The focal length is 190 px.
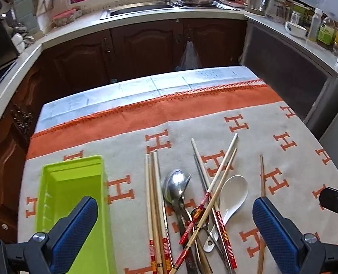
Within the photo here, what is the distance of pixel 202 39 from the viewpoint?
88.9cm

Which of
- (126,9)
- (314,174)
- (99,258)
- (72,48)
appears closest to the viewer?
(99,258)

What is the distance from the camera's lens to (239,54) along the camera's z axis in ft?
3.285

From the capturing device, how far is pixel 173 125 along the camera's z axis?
37.3 cm

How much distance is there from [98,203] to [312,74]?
0.817 metres

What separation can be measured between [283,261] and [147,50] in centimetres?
96.8

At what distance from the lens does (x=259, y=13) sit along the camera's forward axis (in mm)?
827

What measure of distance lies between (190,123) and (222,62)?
0.826 meters

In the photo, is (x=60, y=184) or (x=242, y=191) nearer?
(x=242, y=191)

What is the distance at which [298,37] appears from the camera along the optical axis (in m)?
0.595

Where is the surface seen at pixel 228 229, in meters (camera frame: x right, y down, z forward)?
(0.088, 0.135, 0.237)

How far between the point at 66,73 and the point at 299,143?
1.008 m

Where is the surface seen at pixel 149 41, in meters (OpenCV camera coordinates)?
(-0.098, -0.482, 0.837)

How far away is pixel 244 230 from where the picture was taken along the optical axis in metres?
0.233

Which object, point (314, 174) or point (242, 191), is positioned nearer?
point (242, 191)

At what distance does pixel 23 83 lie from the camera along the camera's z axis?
517 millimetres

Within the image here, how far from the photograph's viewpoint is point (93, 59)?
0.810 m
